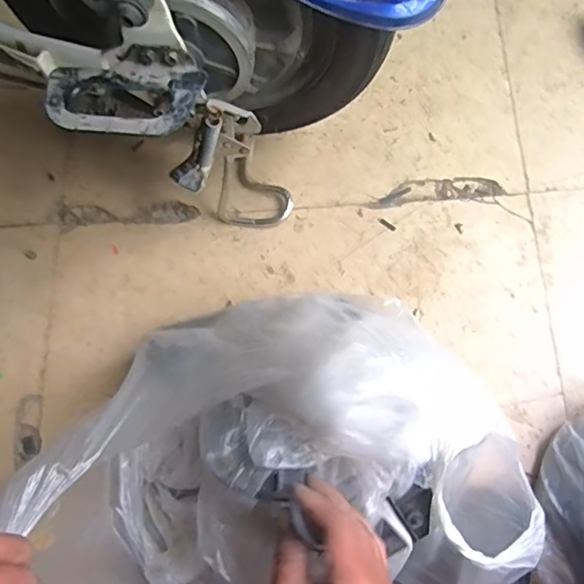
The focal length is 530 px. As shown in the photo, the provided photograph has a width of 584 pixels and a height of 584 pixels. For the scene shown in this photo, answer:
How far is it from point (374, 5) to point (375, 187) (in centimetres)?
27.4

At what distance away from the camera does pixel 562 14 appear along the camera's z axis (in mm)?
745

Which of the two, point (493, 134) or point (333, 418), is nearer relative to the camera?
point (333, 418)

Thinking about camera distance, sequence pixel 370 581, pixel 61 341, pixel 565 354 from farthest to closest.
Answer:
pixel 61 341 > pixel 565 354 > pixel 370 581

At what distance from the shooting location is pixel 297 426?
16.14 inches

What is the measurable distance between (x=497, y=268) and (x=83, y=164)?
0.550 m

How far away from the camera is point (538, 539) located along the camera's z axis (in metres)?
0.351

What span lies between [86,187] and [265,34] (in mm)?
351

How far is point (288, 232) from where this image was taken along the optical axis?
2.202 feet

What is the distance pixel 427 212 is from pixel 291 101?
212 mm

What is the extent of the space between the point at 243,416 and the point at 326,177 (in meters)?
0.372

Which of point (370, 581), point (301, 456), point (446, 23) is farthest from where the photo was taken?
point (446, 23)

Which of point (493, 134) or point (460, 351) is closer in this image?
point (460, 351)

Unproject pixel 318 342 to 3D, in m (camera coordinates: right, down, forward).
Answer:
(0.020, 0.038, 0.397)

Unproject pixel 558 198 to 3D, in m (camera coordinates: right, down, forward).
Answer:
(0.332, -0.116, 0.649)

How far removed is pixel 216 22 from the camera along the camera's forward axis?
0.445 meters

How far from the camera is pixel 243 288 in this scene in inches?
25.29

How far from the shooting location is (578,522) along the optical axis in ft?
1.609

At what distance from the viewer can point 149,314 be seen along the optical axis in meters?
0.652

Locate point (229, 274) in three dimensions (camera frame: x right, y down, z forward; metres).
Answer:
(-0.074, -0.020, 0.647)

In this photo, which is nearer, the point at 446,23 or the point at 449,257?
the point at 449,257

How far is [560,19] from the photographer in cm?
74.1

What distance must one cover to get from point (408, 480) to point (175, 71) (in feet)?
1.273
